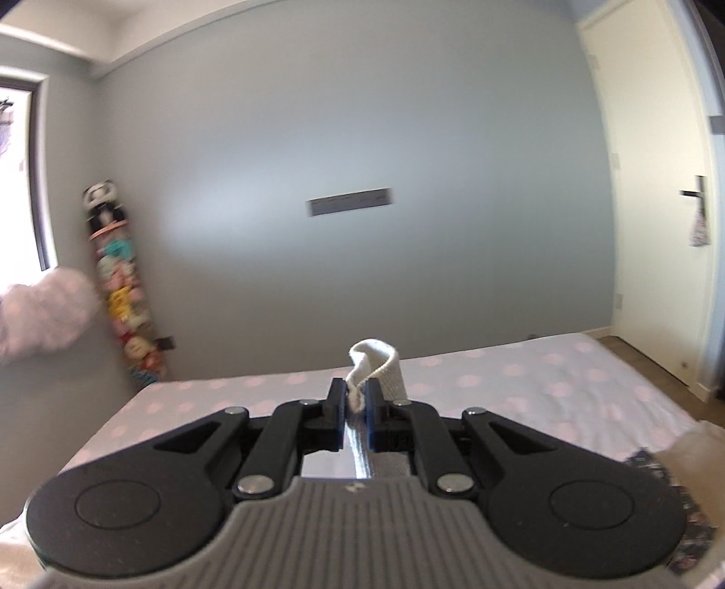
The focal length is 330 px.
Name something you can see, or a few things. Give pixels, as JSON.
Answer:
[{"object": "sleeve cuff", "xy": [376, 367]}]

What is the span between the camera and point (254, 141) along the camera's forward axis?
5.430 feet

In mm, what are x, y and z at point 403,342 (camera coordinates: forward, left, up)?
(1919, -264, -207)

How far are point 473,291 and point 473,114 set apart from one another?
39.82 inches

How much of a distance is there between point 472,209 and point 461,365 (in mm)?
1018

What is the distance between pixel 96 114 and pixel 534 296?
3162 millimetres

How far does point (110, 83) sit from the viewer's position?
148.5 centimetres

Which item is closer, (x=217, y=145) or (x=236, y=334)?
(x=217, y=145)

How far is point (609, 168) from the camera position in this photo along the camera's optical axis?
1.581m

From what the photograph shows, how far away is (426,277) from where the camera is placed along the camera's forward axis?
1.824m

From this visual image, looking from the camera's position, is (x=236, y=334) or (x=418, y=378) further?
(x=236, y=334)

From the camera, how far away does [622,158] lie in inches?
55.78

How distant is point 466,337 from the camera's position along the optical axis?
190.9 cm

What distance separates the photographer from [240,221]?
1.780 meters

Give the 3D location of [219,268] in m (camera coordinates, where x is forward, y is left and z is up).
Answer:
(1.852, 0.803, 0.219)

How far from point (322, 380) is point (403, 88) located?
5.064 feet

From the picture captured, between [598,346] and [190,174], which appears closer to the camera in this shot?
[598,346]

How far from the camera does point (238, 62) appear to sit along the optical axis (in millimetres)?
1509
